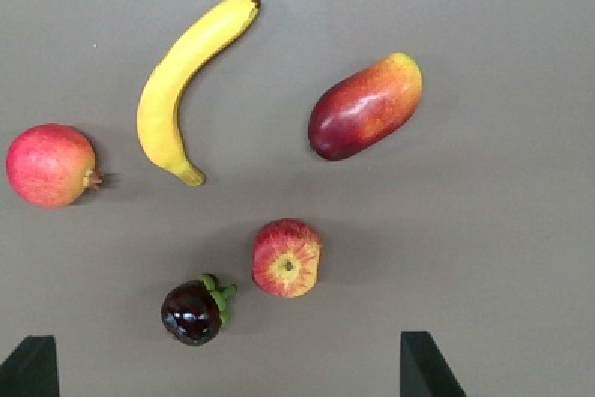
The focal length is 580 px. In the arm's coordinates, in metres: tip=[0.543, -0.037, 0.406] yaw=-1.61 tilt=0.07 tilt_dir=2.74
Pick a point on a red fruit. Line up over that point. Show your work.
Red fruit: at (48, 166)
Where the gripper would land: (269, 125)
Error right in the picture ~ -0.194 m
Error up in the picture ~ -0.024 m
Picture right, in the arm's axes = (cos(yaw), sin(yaw)) = (cos(-1.61), sin(-1.61)) = (-0.039, -0.999)
Picture up, in the arm's axes = (-sin(yaw), cos(yaw)) = (0.999, -0.039)
Move = error right * picture right + error up * picture up = -0.194 * (-0.039, -0.999) + (-0.024) * (0.999, -0.039) = (-0.016, 0.195) m
Target = tip + move = (0.543, -0.037) + (-0.016, 0.195) = (0.527, 0.158) m
Distance to move = sqrt((-0.016)**2 + 0.195**2) = 0.196 m
Lined up before moving (within 0.02 m)? 0.196 >= 0.02, so no
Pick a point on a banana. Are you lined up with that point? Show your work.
Banana: at (229, 18)
Where the gripper would land: (269, 125)
Error right in the picture ~ -0.034 m
Error up in the picture ~ 0.103 m
Picture right, in the arm's axes = (cos(yaw), sin(yaw)) = (cos(-1.61), sin(-1.61)) = (-0.039, -0.999)
Picture up, in the arm's axes = (-sin(yaw), cos(yaw)) = (0.999, -0.039)
Move = error right * picture right + error up * picture up = -0.034 * (-0.039, -0.999) + 0.103 * (0.999, -0.039) = (0.104, 0.030) m
Target = tip + move = (0.543, -0.037) + (0.104, 0.030) = (0.647, -0.007) m
Distance to move = sqrt(0.104**2 + 0.030**2) = 0.108 m
Lined up (within 0.02 m)? 0.108 >= 0.02, so no
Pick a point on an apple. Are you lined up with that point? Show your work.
Apple: at (286, 244)
Where the gripper would land: (269, 125)
Error right in the picture ~ 0.015 m
Error up in the picture ~ -0.098 m
Picture right, in the arm's axes = (cos(yaw), sin(yaw)) = (cos(-1.61), sin(-1.61)) = (-0.039, -0.999)
Picture up, in the arm's axes = (-sin(yaw), cos(yaw)) = (0.999, -0.039)
Move = error right * picture right + error up * picture up = 0.015 * (-0.039, -0.999) + (-0.098) * (0.999, -0.039) = (-0.098, -0.011) m
Target = tip + move = (0.543, -0.037) + (-0.098, -0.011) = (0.445, -0.048) m
Distance to move = sqrt((-0.098)**2 + (-0.011)**2) = 0.099 m
Lined up (within 0.02 m)? 0.099 >= 0.02, so no
